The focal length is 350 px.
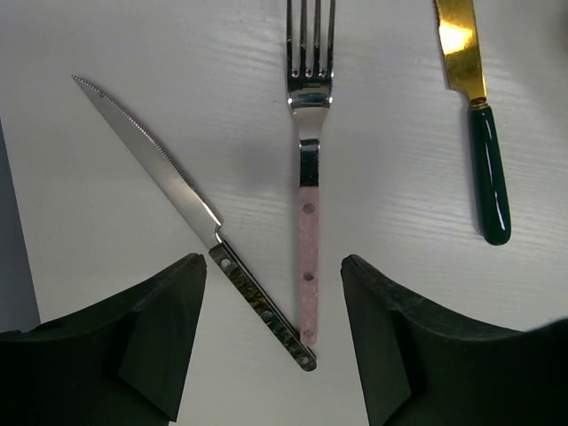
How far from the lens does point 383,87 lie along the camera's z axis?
176mm

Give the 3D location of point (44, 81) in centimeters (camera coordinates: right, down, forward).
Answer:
(-12.9, -7.3, 18.3)

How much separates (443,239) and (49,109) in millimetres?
237

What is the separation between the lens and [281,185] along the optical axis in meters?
0.200

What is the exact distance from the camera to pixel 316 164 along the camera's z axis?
7.50 inches

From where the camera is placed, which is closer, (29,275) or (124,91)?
(124,91)

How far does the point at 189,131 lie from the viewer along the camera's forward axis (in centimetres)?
19.0

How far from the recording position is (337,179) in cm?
19.7

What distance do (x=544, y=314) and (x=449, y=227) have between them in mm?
95

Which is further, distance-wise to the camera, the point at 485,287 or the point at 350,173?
the point at 485,287

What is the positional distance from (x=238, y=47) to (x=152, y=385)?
0.153 meters

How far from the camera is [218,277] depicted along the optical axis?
22.7 centimetres

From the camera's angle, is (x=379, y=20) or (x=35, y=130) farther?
(x=35, y=130)

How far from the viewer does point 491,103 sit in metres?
0.176

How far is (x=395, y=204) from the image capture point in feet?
0.659

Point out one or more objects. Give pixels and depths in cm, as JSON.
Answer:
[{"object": "dark-handled knife", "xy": [192, 213], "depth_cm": 20.9}, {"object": "pink-handled fork", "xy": [307, 223], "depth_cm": 20.4}, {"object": "green handle", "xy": [475, 114], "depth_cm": 17.5}]

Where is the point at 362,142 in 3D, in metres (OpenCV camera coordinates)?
(0.041, -0.041, 0.188)
